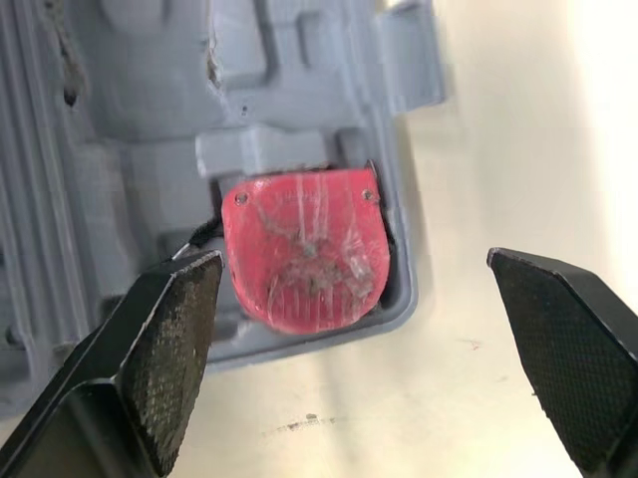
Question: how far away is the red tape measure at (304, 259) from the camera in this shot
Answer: 13.9 cm

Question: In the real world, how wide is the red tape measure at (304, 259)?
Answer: 5.9 cm

